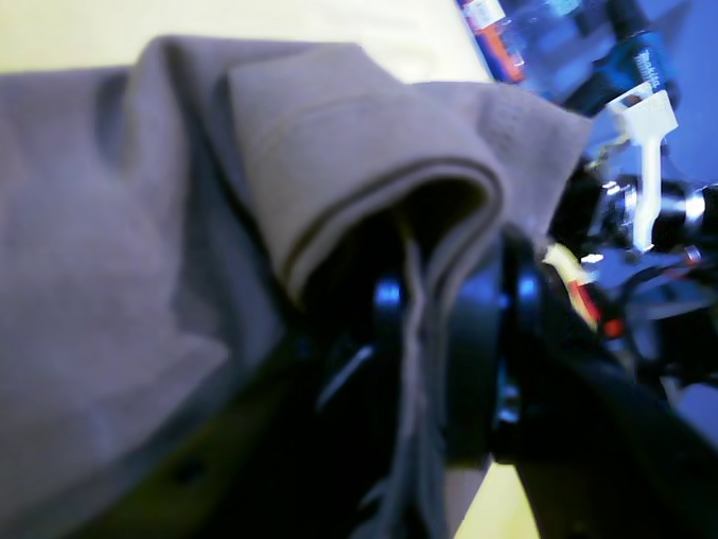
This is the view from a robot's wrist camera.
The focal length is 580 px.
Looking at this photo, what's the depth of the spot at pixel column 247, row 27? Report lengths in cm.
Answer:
~24.4cm
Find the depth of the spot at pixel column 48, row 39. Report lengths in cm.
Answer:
~15.8cm
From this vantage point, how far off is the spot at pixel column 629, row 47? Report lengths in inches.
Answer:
~30.4in
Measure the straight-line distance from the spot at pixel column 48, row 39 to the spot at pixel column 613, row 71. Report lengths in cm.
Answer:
~81.4cm
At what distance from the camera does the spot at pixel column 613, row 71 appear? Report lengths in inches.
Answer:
~31.5in
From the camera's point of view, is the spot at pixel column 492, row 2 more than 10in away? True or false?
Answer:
true
